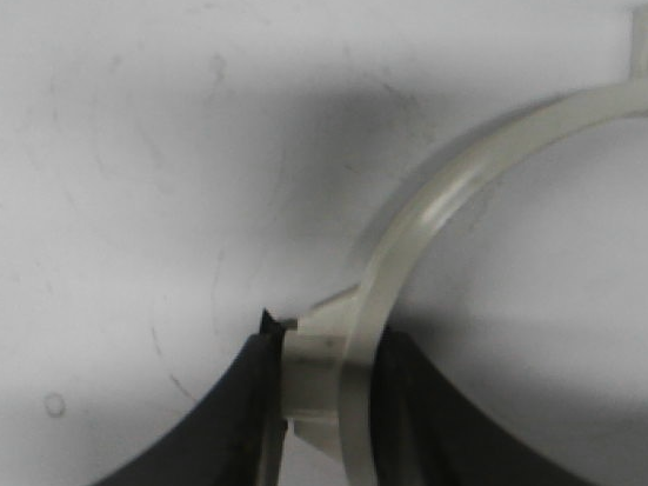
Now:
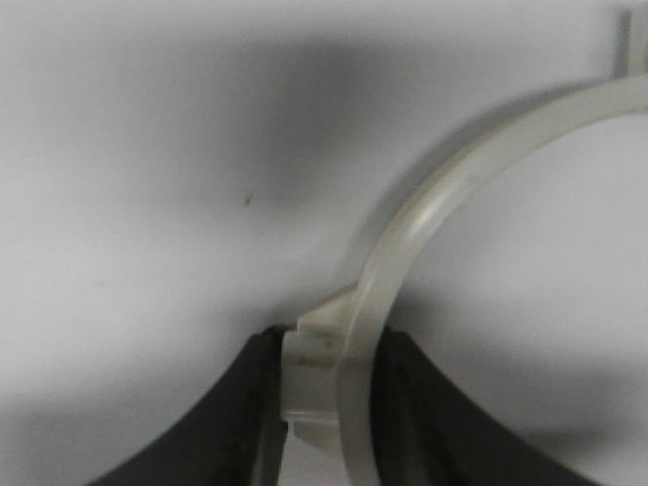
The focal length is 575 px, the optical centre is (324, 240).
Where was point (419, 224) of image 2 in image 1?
moved
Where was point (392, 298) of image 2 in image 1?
moved
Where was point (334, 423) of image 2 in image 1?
moved
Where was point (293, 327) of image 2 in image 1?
moved
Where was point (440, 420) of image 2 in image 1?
on the gripper
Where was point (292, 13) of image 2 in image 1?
out of view
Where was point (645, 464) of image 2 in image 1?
out of view
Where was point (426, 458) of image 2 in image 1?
on the gripper
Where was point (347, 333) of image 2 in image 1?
moved
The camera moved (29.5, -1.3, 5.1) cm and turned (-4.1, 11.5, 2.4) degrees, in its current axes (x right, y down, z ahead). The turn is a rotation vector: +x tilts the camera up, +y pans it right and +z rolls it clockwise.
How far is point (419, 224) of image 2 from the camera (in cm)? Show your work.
Same point in image 1: it moved, so can't triangulate
Depth ≈ 11.2 cm
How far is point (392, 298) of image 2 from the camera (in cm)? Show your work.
Same point in image 1: it moved, so can't triangulate
Depth ≈ 11.3 cm
